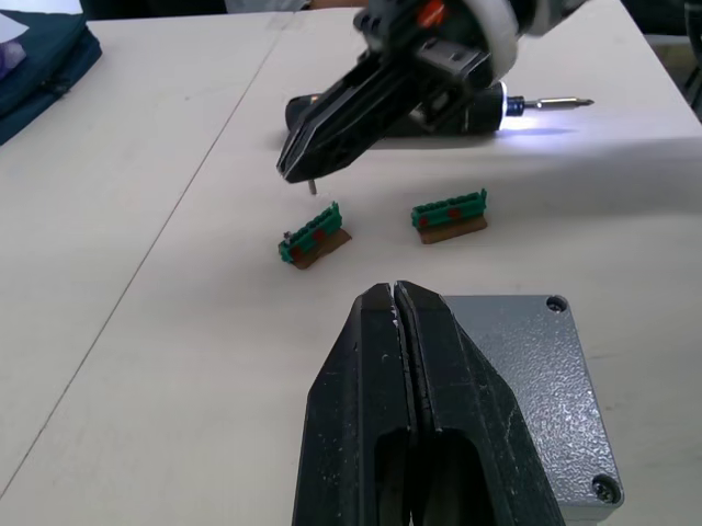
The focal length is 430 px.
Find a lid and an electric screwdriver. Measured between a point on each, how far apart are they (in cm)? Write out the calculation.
Lid: pixel (527, 363), depth ≈ 14.8 cm
Electric screwdriver: pixel (455, 110), depth ≈ 20.0 cm
Gap in the image plane ≈ 10.7 cm
Depth gap = 20.0 − 14.8 = 5.2 cm
Total distance = √(gap in the image plane² + depth gap²) = √(10.7² + 5.2²) = 11.9 cm
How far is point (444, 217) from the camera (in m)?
0.256
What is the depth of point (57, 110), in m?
0.450
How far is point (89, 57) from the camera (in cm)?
49.2
